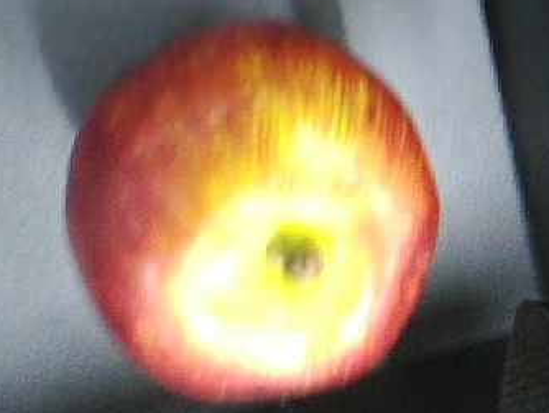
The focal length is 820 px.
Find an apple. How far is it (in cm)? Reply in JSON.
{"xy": [253, 199], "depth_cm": 13.8}
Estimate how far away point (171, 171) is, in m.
0.140
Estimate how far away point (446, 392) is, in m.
0.221
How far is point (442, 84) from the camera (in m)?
0.212
